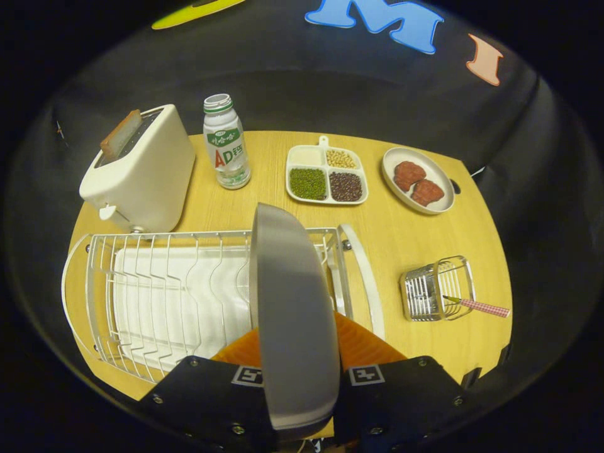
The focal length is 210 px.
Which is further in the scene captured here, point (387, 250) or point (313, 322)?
point (387, 250)

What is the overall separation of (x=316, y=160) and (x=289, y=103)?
21.2cm

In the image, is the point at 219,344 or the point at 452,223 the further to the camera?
the point at 452,223

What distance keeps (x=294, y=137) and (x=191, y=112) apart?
0.959 feet

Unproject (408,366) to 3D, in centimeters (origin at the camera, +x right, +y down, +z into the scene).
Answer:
(4.3, 6.6, 5.7)

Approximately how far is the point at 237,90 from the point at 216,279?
46.8 centimetres

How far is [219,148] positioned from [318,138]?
0.27 meters

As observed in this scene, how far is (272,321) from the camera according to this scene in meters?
0.07

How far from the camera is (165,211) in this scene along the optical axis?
10.25 inches

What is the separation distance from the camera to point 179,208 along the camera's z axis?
305 mm

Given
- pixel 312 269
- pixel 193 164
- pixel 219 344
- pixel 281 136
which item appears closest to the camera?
pixel 312 269

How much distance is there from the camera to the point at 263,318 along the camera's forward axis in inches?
2.78

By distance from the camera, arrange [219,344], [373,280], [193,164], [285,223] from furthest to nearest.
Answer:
[193,164], [219,344], [373,280], [285,223]

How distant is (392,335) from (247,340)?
276mm

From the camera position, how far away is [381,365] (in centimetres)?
6.2

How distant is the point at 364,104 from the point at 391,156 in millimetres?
188

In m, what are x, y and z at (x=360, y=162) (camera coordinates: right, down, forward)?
(0.122, -0.158, 0.407)

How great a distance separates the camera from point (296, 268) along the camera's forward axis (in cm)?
9.5

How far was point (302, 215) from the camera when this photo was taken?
35.1cm

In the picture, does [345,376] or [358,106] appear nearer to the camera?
[345,376]

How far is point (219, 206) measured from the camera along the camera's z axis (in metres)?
0.34

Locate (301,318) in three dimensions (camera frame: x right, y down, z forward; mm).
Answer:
(-1, 43, 76)

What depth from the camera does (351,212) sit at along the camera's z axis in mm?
366
